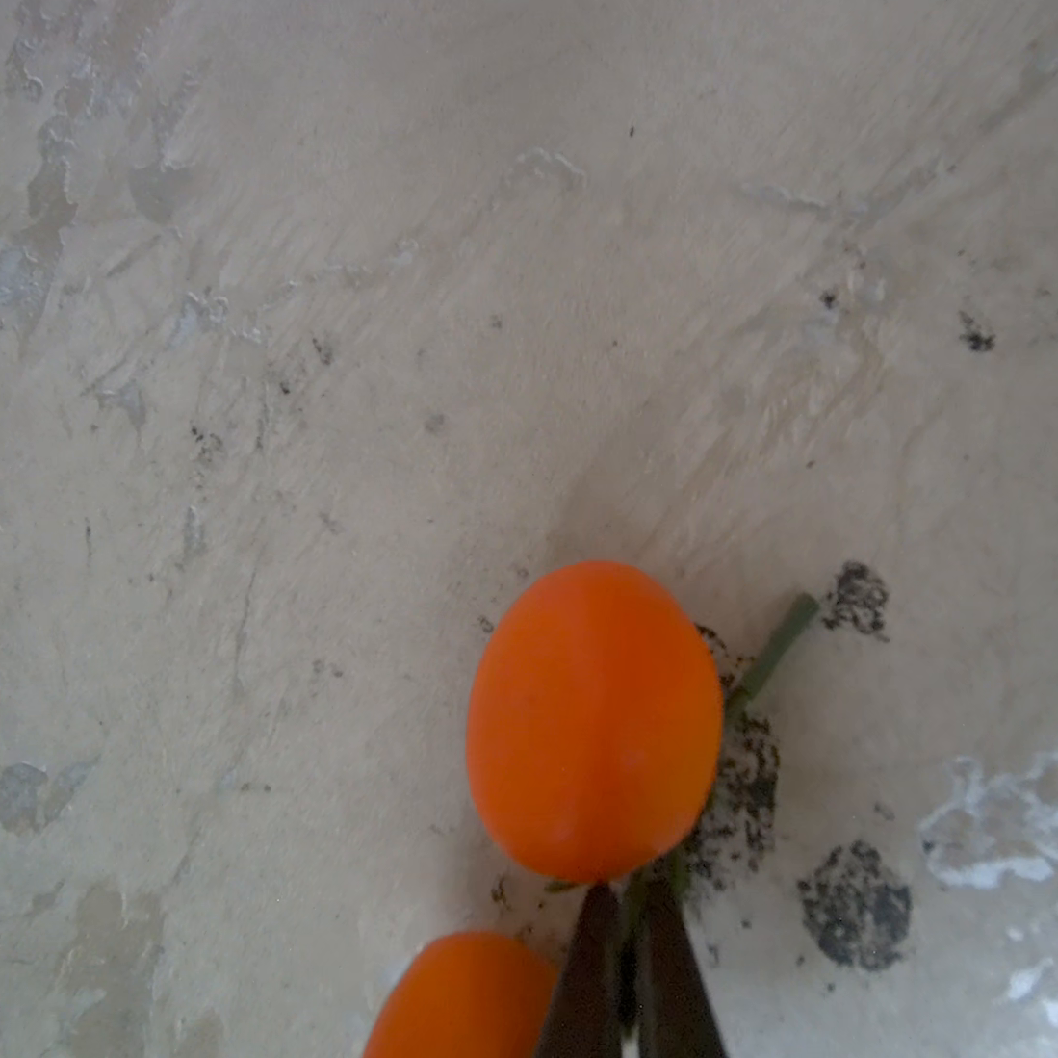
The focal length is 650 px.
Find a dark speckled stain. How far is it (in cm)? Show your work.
Location: (855, 896)
Opposite edges: (819, 946), (898, 876)
Span in pixels = √((898 - 819)² + (946 - 876)²) = 106 px
Actual span ≈ 1.8 cm
Depth = focal length · actual span / span in pixels = 650 · 1.8 / 106 = 11.0 cm
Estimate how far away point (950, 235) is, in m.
0.116
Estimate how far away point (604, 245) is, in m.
0.131
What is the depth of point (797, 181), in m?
0.123
